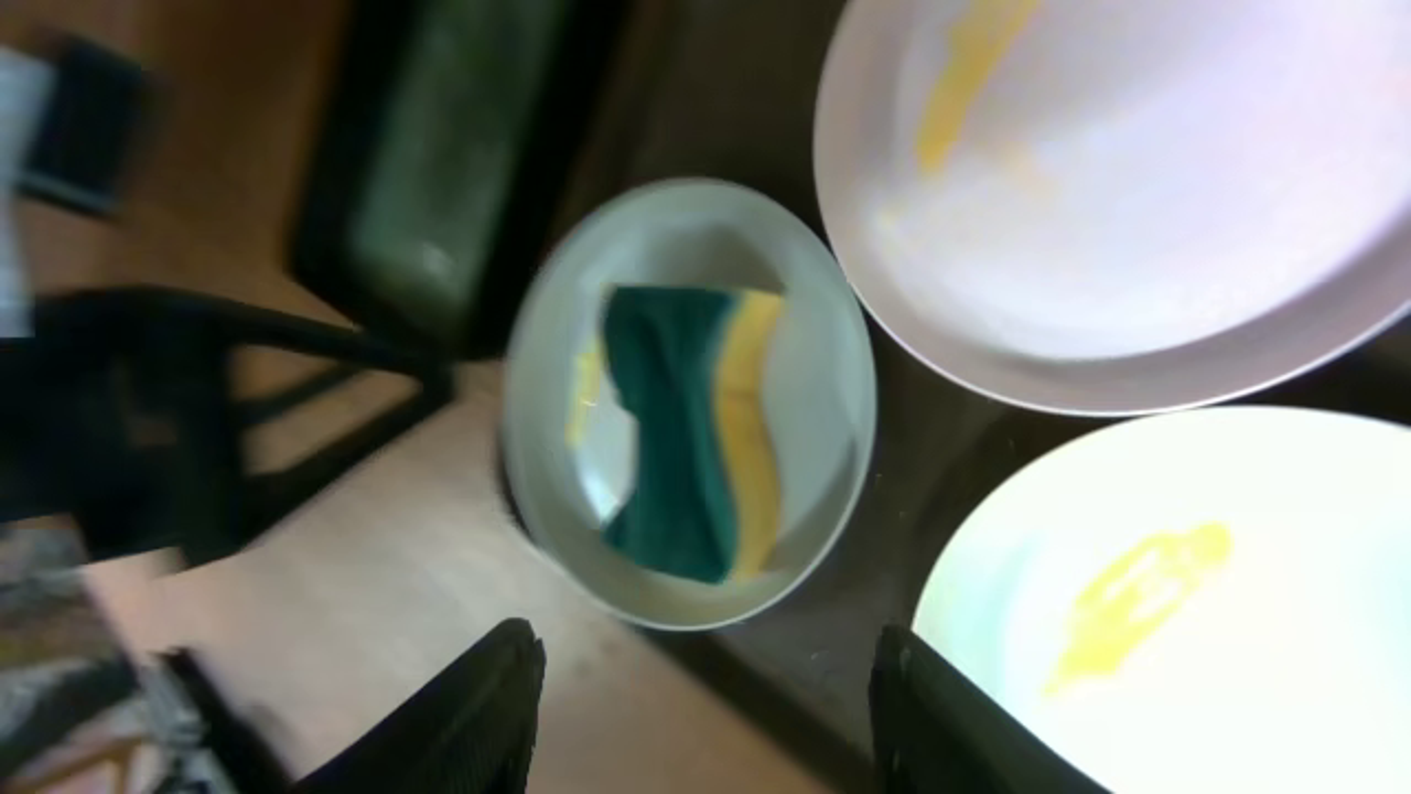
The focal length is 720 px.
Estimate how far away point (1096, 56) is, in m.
0.23
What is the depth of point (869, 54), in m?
0.26
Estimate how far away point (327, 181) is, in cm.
45.8
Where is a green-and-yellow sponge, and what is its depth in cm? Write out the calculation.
Position in the image: (693, 528)
Endpoints: (689, 576), (692, 289)
Span in the image = sqrt((692 - 689)^2 + (576 - 289)^2) = 287 px
Real span: about 11.1 cm
Depth = focal length * real span / span in the image = 720 * 11.1 / 287 = 27.8 cm
